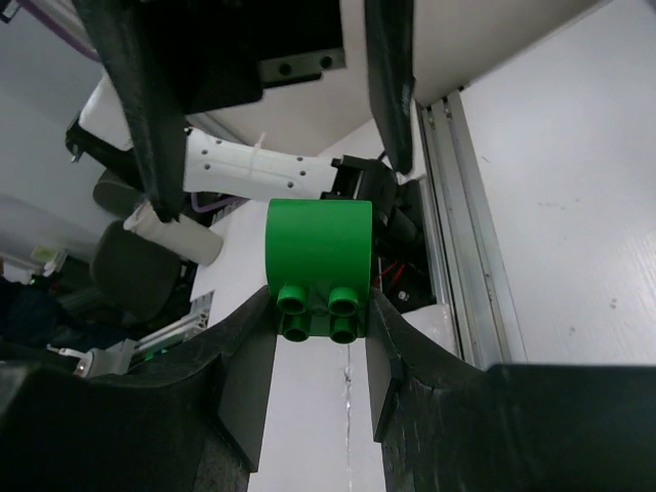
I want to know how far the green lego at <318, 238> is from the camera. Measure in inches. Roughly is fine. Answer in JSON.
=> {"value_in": 5}
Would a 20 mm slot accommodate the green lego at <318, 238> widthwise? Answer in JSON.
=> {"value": false}
